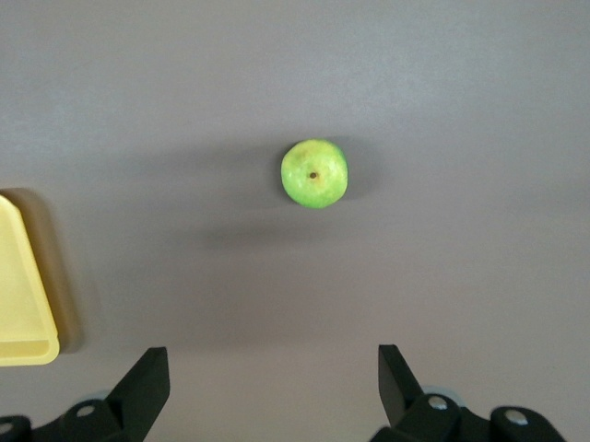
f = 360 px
- The green apple at (x=314, y=168) — how wide is it in reality?
- Roughly 0.072 m.
- So how far away from us is the green apple at (x=314, y=168) in this picture?
- Roughly 0.390 m.
